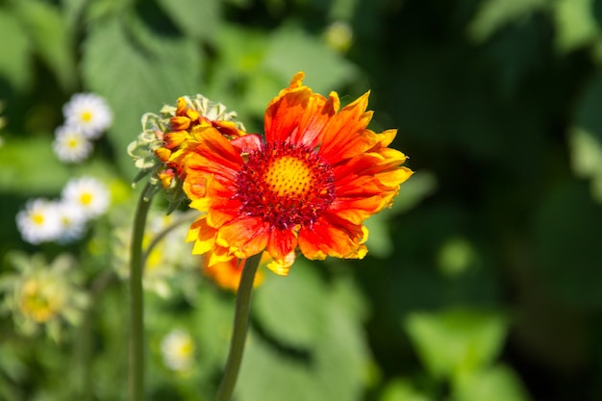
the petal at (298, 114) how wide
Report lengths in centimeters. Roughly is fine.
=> Roughly 2 centimetres.
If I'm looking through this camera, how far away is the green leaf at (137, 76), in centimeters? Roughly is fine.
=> Roughly 62 centimetres.
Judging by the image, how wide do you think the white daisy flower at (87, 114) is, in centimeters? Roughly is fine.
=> Roughly 2 centimetres.
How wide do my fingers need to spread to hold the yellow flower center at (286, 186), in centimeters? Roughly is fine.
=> Roughly 3 centimetres.
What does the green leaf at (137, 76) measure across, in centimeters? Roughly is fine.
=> Roughly 7 centimetres.
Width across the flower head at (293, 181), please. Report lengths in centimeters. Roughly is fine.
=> Roughly 6 centimetres.
